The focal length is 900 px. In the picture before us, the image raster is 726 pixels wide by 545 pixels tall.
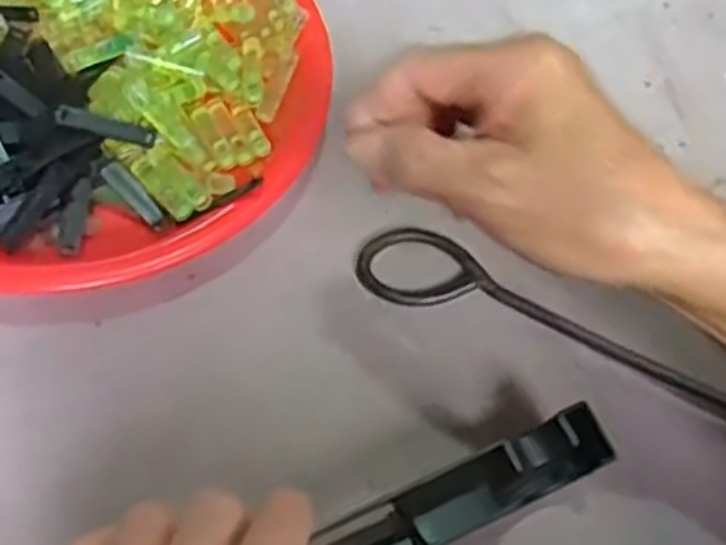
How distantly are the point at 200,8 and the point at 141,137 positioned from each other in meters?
0.104

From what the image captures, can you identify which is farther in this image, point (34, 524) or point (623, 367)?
point (623, 367)

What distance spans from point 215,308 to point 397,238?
3.59 inches

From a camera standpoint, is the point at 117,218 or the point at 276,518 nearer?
the point at 276,518

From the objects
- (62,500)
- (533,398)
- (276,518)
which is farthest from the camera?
(533,398)

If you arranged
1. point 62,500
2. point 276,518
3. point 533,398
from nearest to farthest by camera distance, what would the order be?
1. point 276,518
2. point 62,500
3. point 533,398

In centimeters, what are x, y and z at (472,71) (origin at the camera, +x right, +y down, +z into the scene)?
(3.6, -6.7, 30.1)

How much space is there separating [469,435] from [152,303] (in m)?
0.150

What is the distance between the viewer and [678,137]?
1.597 ft

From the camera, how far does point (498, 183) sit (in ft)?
0.955

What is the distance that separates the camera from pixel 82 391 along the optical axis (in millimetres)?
372

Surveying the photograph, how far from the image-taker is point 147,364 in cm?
38.3

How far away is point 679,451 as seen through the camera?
398 millimetres

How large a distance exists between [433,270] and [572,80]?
143 millimetres

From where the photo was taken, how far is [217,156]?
432 millimetres

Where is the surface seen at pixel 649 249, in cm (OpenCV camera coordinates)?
(8.7, -0.8, 28.2)

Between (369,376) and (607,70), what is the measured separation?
9.48 inches

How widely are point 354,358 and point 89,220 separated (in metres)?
0.139

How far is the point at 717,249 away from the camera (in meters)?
0.283

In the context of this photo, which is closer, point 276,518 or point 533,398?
point 276,518

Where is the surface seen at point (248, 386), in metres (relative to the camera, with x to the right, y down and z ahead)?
(-0.049, 0.048, 0.381)

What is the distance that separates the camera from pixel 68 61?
0.448 meters

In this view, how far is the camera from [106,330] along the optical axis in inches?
15.28
